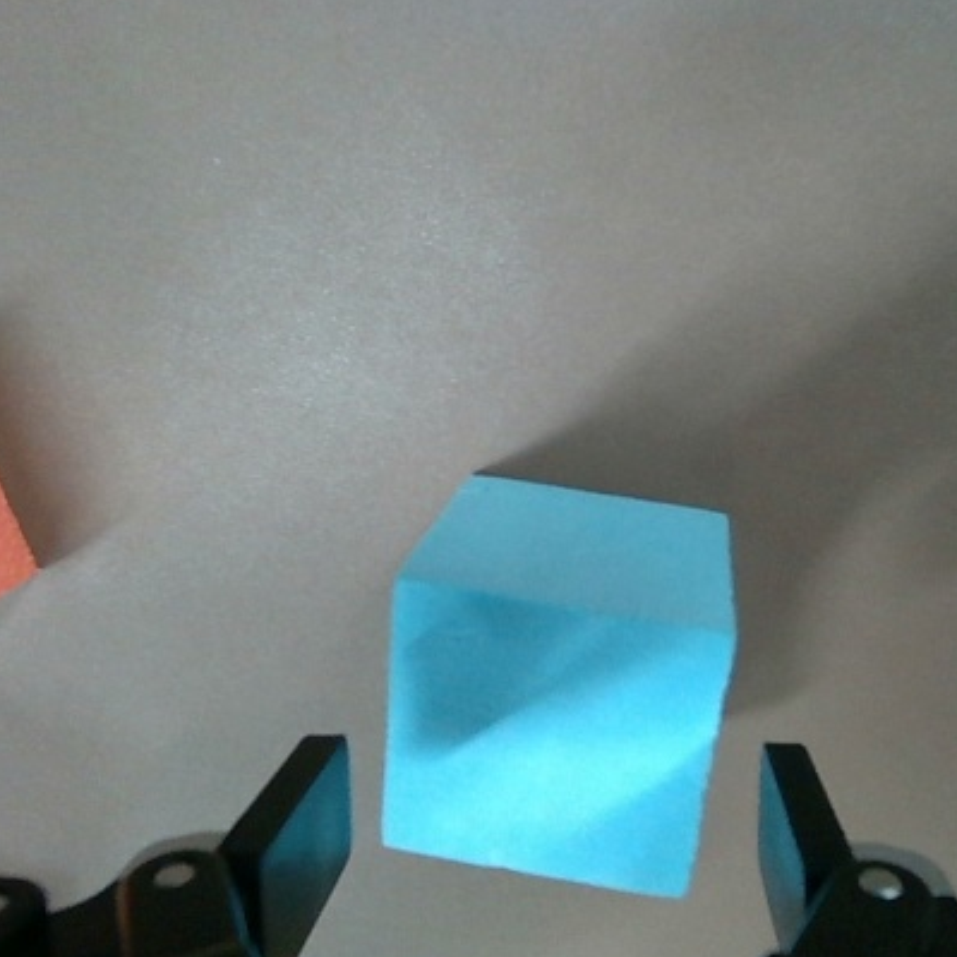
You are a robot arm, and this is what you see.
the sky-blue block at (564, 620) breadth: 60 mm
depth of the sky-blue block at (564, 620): 163 mm
